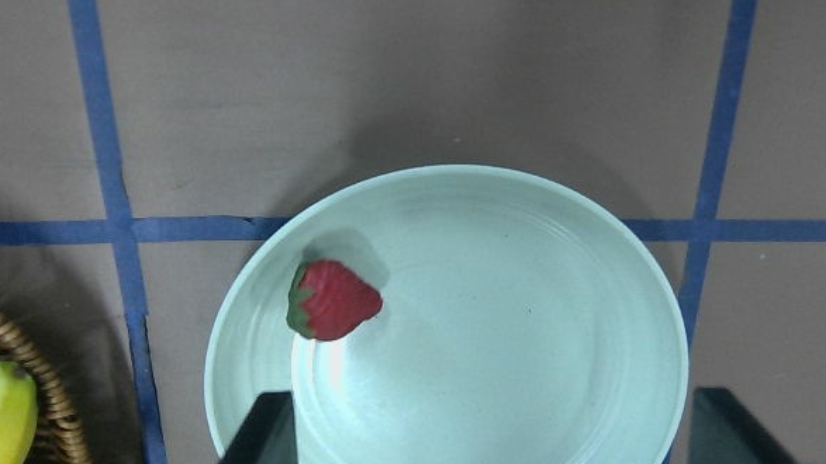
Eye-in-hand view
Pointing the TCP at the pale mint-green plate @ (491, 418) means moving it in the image down.
